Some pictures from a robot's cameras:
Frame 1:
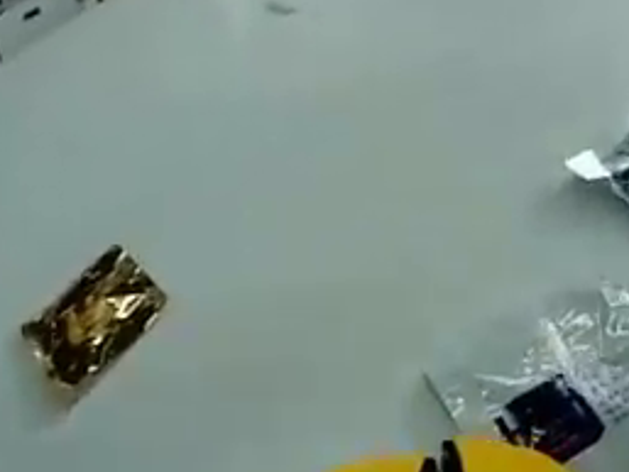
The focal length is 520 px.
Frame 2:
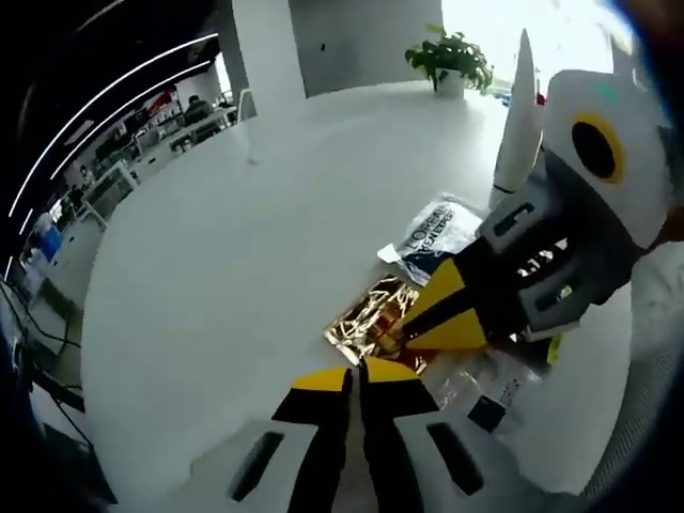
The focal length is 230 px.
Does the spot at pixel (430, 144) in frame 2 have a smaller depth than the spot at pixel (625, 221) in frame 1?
nope
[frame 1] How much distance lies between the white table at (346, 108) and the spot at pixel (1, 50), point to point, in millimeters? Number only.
2107
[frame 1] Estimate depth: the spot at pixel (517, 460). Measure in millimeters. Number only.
87
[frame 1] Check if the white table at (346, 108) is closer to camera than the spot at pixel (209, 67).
yep
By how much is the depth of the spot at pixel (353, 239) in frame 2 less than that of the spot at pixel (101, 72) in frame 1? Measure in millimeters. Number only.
262
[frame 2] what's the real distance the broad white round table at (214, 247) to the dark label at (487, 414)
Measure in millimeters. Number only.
275
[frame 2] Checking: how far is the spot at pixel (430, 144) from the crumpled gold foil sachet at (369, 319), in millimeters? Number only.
308
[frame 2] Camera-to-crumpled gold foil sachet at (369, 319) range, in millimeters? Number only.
141
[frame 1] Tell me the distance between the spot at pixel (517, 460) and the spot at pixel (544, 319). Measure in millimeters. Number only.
63
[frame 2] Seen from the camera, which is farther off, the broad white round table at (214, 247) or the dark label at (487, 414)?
broad white round table
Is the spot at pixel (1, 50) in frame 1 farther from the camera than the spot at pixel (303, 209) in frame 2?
yep
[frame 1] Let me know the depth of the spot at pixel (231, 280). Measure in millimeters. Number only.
195
